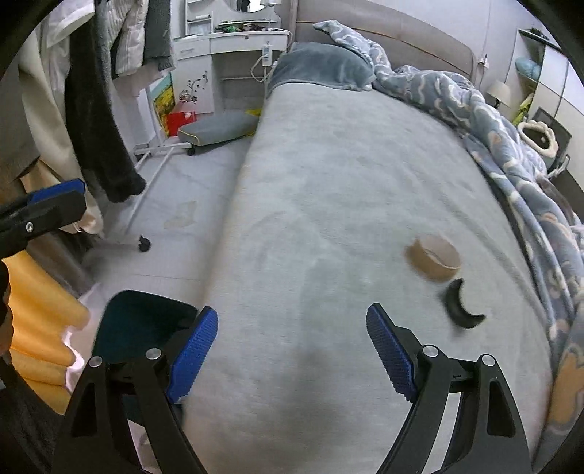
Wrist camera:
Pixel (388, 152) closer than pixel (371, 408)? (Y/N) N
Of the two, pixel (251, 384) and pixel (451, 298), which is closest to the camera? Looks like pixel (251, 384).
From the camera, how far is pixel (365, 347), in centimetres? Around 15.0 centimeters.
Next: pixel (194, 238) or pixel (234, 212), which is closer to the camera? Pixel (234, 212) is closer.
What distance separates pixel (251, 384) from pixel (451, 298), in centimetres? About 18.8 centimeters.
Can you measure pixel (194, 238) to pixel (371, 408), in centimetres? 75.3 centimeters or so.
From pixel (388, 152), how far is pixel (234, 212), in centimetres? About 27.9 centimeters.
